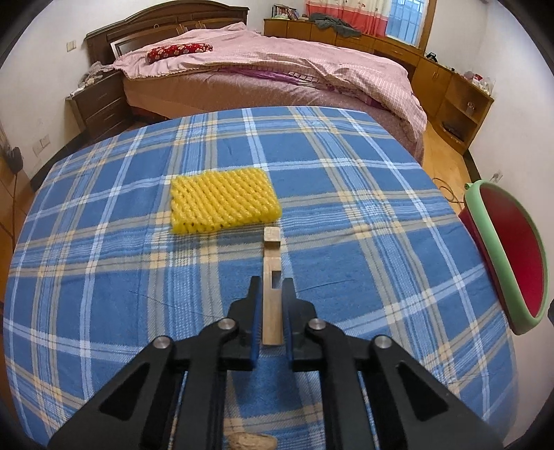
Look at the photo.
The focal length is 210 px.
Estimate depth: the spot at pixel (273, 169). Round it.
roughly 0.19 m
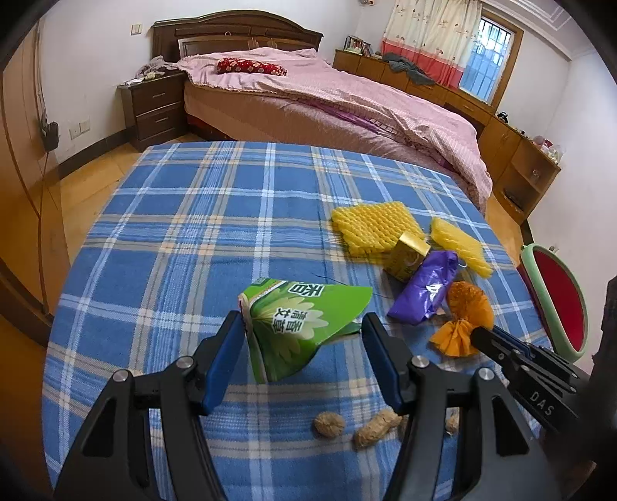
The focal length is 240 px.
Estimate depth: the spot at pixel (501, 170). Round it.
roughly 1.93 m
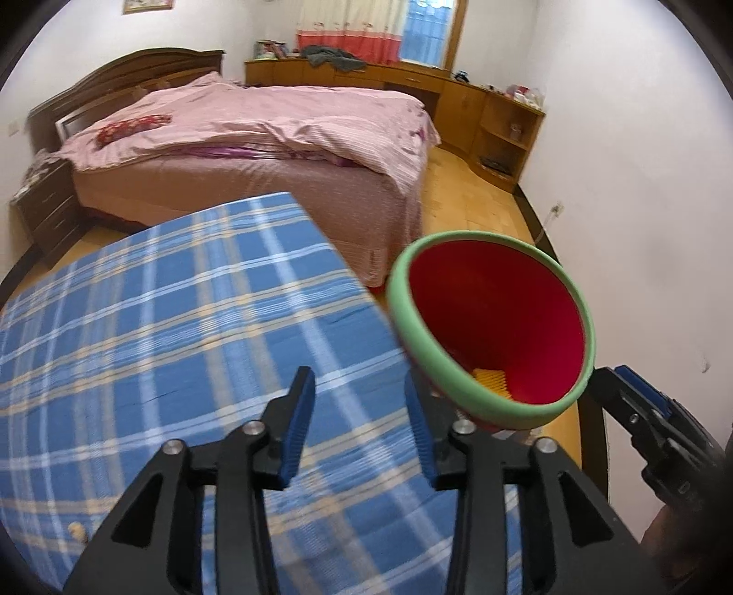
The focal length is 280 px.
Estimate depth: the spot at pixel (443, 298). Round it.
roughly 0.37 m
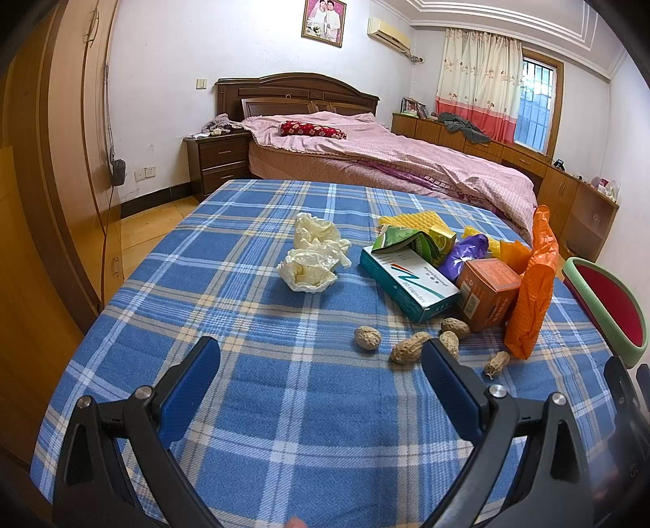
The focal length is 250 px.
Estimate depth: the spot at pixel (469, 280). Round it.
roughly 0.18 m
